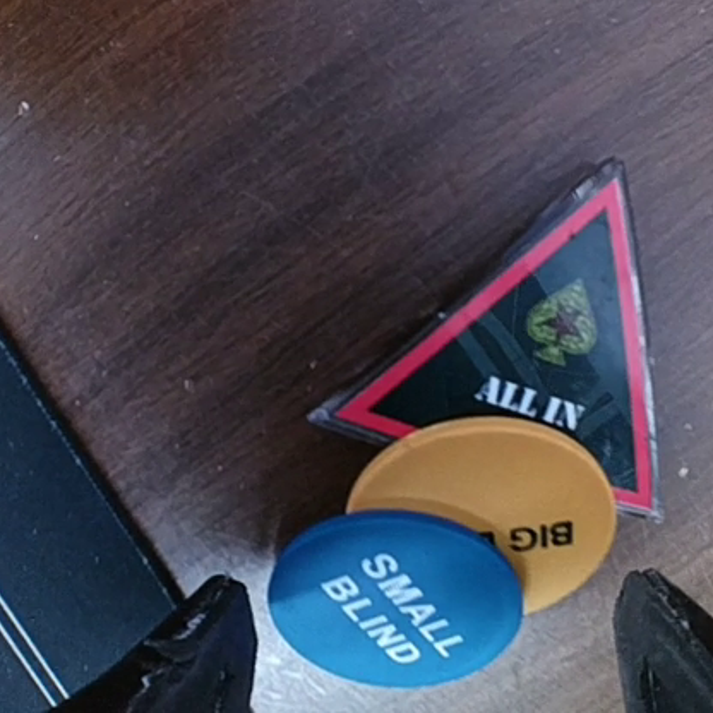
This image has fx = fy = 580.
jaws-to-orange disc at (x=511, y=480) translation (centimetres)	1.3 right, then 2.0 up, then 1.3 forward
